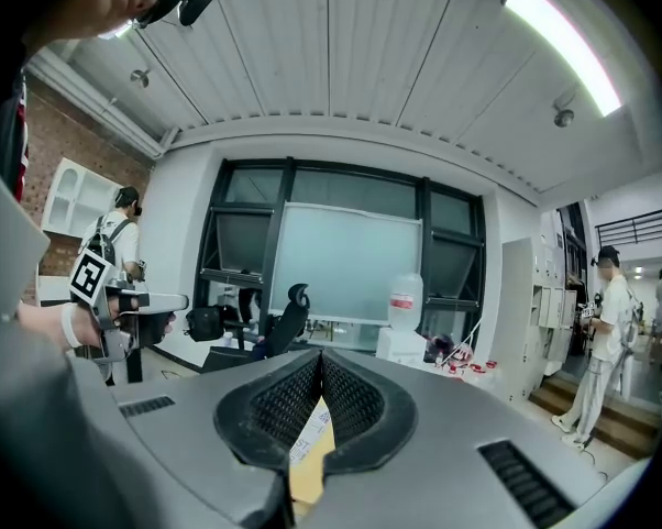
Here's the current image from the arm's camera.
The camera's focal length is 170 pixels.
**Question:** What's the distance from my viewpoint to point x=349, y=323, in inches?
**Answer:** About 75.5 inches.

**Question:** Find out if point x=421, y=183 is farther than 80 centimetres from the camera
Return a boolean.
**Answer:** True

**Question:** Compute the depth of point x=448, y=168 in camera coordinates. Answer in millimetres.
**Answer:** About 1531 millimetres.

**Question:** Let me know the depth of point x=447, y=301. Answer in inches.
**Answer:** About 65.6 inches.

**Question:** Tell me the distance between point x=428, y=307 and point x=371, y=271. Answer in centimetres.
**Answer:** About 75.7 centimetres.

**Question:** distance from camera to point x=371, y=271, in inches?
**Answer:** About 70.2 inches.

